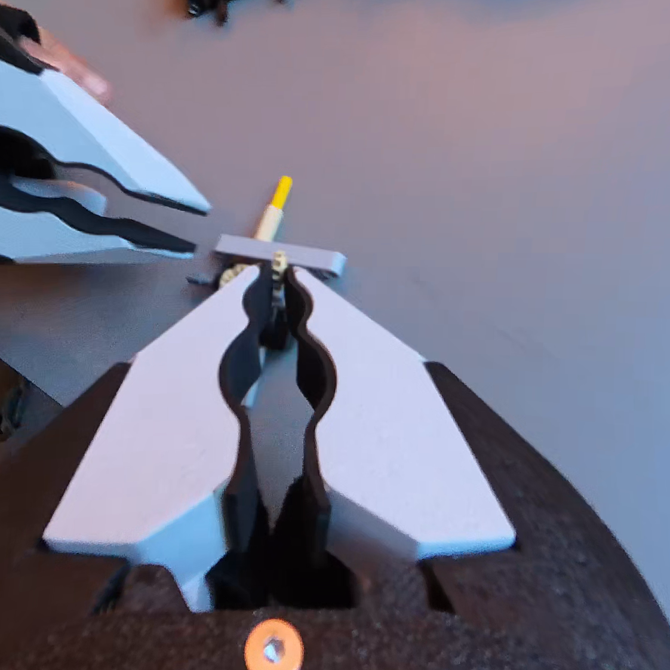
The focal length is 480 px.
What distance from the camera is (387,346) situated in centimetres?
10.2

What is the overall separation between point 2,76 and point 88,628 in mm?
157

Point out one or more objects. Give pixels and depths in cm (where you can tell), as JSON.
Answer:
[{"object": "small tan gear", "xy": [279, 262]}, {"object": "yellow-tipped axle", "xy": [278, 195], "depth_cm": 19.1}, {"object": "grey beam", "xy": [314, 257]}]

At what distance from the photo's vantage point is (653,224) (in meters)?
0.162

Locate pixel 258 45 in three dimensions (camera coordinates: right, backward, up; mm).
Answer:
(-38, -224, 140)

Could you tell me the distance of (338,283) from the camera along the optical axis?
18.3 centimetres

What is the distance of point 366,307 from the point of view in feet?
0.584

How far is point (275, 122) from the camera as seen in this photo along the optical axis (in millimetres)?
210

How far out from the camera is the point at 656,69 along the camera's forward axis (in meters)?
0.174

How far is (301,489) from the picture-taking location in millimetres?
166

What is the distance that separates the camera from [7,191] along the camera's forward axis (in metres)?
0.157

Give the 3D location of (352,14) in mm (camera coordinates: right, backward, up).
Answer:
(6, -214, 145)
